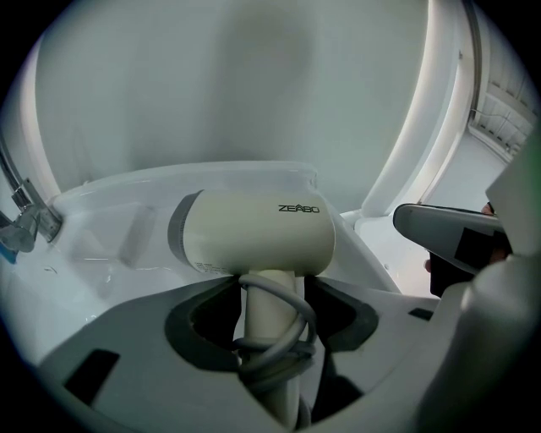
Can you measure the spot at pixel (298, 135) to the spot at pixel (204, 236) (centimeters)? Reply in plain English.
The distance of the spot at pixel (298, 135) from the spot at pixel (204, 236) is about 37 cm.
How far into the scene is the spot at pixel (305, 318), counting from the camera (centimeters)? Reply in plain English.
The depth at the spot at pixel (305, 318) is 7 cm.
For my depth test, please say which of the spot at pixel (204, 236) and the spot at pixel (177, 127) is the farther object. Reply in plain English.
Seen from the camera, of the spot at pixel (204, 236) and the spot at pixel (177, 127) the further one is the spot at pixel (177, 127).
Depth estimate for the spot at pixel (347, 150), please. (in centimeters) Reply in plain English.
The range from the camera to the spot at pixel (347, 150) is 43 cm.
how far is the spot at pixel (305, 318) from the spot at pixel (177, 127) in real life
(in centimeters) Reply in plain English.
Going straight from the spot at pixel (177, 127) to the spot at pixel (305, 318) covers 36 cm.
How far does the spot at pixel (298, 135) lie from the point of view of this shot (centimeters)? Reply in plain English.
The spot at pixel (298, 135) sits 33 cm from the camera.
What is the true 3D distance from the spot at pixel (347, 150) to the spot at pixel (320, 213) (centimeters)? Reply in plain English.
The Euclidean distance from the spot at pixel (347, 150) to the spot at pixel (320, 213) measures 51 cm.
